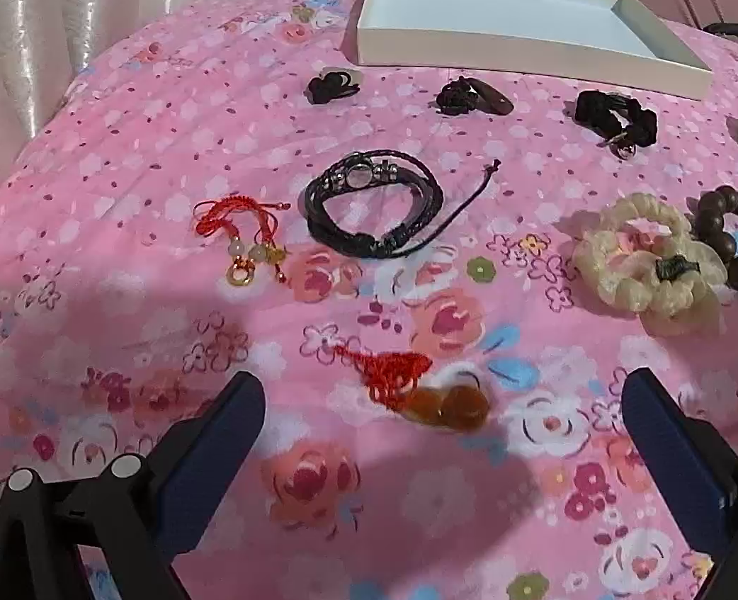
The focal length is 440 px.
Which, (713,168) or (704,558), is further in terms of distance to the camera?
(713,168)

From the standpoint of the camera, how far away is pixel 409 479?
0.482 feet

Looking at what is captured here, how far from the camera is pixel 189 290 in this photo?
201 millimetres

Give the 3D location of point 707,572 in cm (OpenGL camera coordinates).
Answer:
(12.3, -11.4, -10.8)

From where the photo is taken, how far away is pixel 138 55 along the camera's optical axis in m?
0.355

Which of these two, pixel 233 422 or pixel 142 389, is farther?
pixel 142 389

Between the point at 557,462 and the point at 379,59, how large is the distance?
307 mm

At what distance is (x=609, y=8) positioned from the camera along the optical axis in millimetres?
415

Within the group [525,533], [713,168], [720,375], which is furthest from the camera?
[713,168]

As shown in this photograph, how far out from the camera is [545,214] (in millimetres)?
217

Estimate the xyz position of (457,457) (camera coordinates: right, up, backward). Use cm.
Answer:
(3.0, -5.7, -15.0)

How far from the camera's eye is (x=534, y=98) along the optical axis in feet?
0.941

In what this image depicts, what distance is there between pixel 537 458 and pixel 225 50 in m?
0.355

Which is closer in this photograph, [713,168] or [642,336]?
[642,336]

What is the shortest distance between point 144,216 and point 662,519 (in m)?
0.277

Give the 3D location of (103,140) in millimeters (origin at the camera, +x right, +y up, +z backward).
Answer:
(-183, 98, -240)

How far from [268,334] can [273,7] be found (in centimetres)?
40.3

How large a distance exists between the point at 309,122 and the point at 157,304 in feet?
0.506

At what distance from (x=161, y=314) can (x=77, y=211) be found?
0.346 ft

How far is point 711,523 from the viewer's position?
2.10 inches

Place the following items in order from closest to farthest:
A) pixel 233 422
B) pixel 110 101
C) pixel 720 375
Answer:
pixel 233 422 < pixel 720 375 < pixel 110 101

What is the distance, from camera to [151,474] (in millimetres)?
73

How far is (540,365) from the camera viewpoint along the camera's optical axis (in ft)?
0.549
